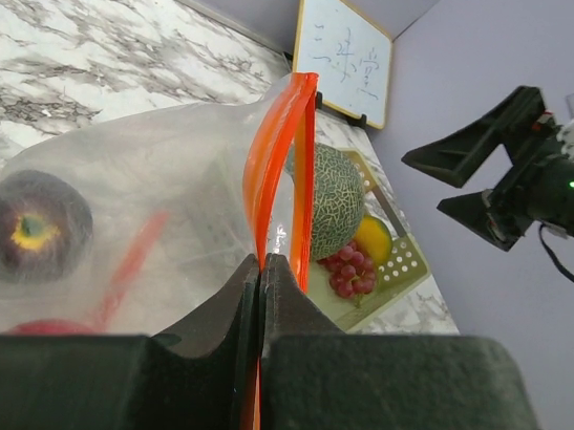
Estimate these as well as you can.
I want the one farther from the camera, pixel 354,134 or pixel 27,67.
pixel 354,134
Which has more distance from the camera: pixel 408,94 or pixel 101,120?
pixel 408,94
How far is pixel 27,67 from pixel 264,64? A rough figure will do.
426 mm
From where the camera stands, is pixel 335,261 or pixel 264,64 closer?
pixel 335,261
